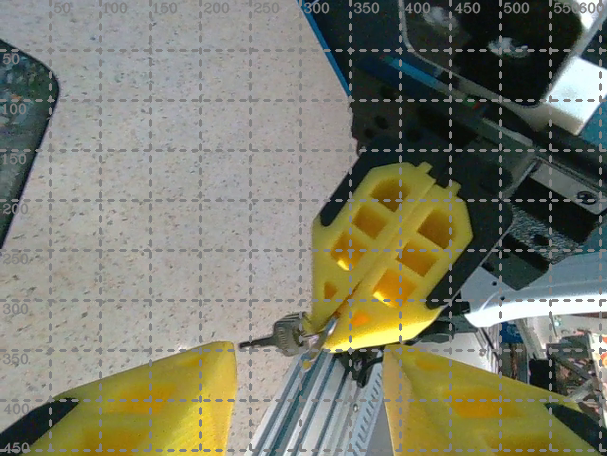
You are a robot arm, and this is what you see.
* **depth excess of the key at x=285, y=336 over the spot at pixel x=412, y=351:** 0.053 metres
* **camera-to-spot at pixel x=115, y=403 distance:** 0.065 metres
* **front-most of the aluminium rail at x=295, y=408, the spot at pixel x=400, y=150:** the spot at pixel x=400, y=150
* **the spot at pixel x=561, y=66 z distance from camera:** 0.084 metres
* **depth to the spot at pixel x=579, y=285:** 0.359 metres
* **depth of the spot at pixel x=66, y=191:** 0.267 metres
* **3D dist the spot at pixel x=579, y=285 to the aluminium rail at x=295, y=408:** 0.314 metres
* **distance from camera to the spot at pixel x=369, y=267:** 0.119 metres
